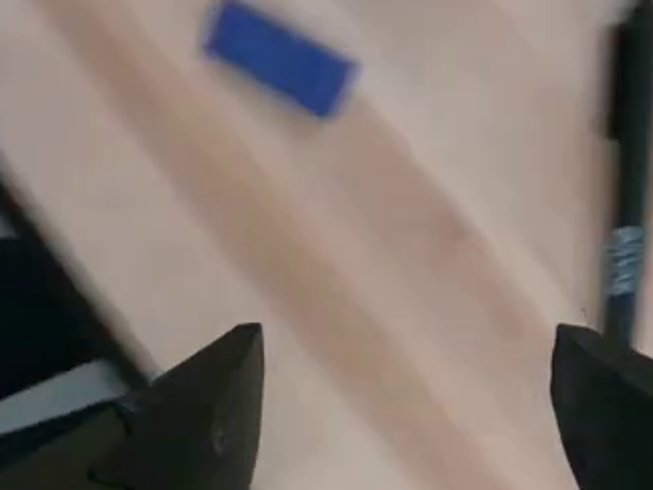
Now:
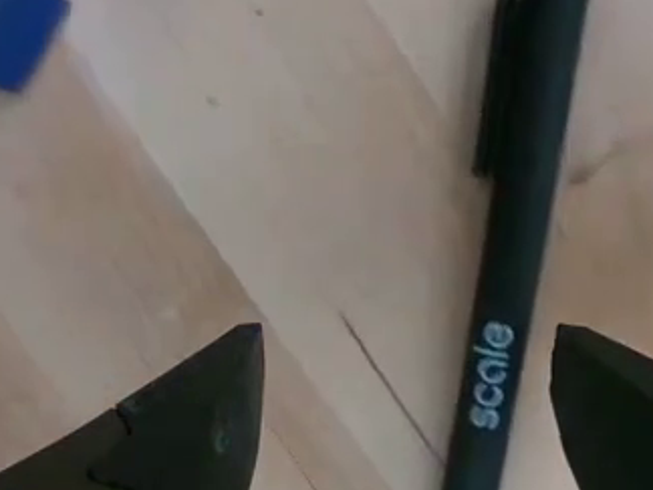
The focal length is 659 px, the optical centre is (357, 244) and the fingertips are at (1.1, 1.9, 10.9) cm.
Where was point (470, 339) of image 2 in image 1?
[607, 241]
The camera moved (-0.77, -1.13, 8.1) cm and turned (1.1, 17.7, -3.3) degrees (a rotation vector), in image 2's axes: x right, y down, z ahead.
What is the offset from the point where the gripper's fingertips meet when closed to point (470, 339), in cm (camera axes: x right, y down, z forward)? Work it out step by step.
Match in image 1: (607, 241)
Lens distortion: small
Without the rotation = (607, 241) rotated by (-1.1, -17.7, 3.3) degrees = (392, 261)
Shift in x = 392 - 470 = -78 px
Pixels from centre = 392 - 357 = 35 px
Depth = (focal length * move right - pixels from centre * move ahead) / shift = (659 * (-0.77) - 35 * 8.1) / (-78) = (-507.43 - 283.5) / (-78) = -790.93 / (-78) = 10.1 cm
Right of the camera = (x - centre x) * depth / focal length = (470 - 357) * 10.1 / 659 = 1.7 cm
Down from the camera = (y - centre y) * depth / focal length = (339 - 244) * 10.1 / 659 = 1.5 cm
From the fingertips = (right, down, depth) - fingertips = (1.7, 1.5, 10.1) - (1.1, 1.9, 10.9) = (0.6, -0.4, -0.8) cm
Between the fingers? yes
